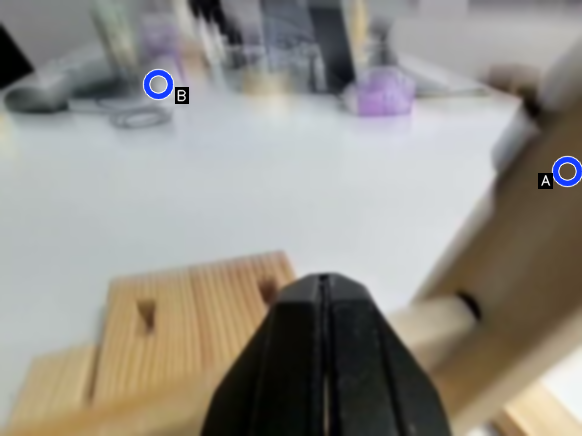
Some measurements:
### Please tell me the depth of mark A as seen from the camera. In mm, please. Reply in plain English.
Seen from the camera, mark A lies at a depth of 84 millimeters.

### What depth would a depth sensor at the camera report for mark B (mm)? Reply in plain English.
Mark B appears at a camera distance of 886 millimeters.

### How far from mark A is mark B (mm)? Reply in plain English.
Going straight from mark B to mark A covers 924 millimeters.

